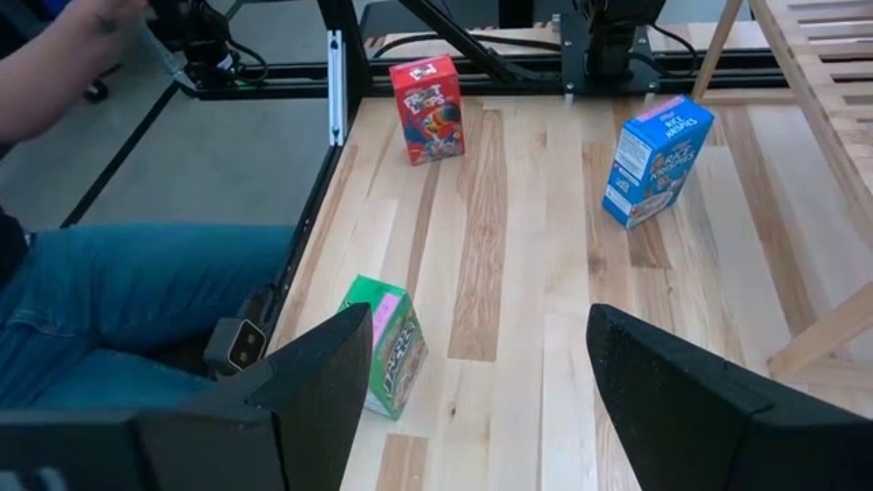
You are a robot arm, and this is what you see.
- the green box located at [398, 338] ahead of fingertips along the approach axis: 8 in
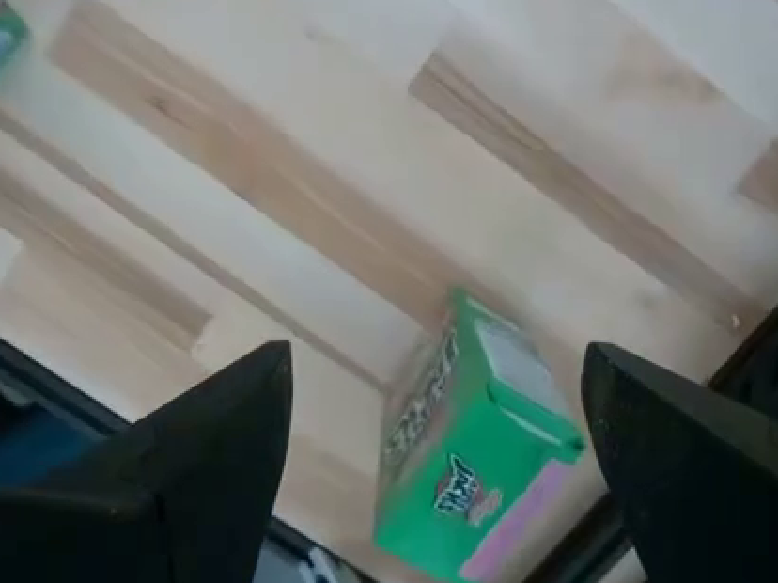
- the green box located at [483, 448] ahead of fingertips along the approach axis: 3 in
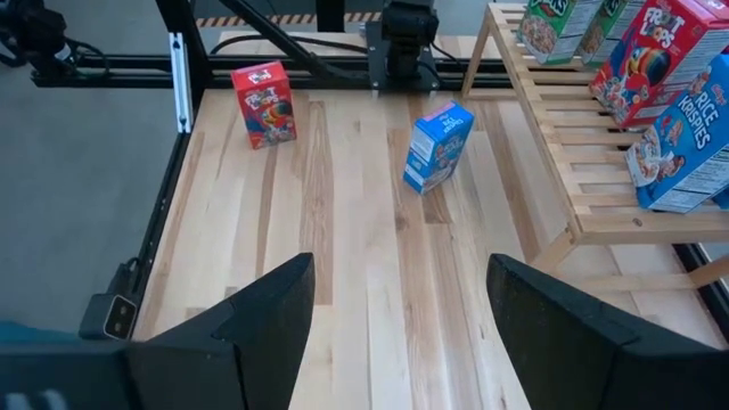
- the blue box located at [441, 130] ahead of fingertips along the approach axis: 15 in
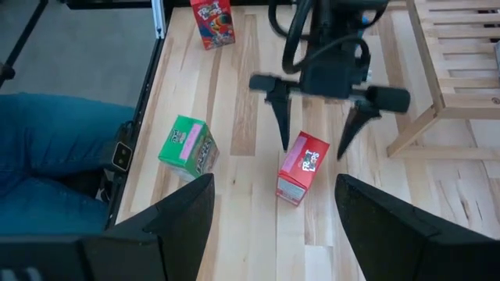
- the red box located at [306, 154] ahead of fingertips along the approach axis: 8 in
